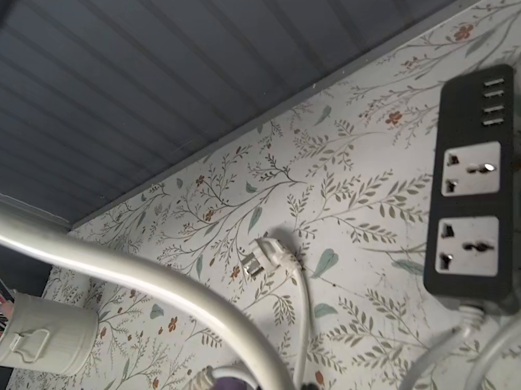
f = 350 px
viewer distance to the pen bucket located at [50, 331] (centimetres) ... 47
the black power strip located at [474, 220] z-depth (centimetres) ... 21
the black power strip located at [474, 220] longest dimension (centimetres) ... 16
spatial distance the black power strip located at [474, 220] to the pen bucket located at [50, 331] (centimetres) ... 53
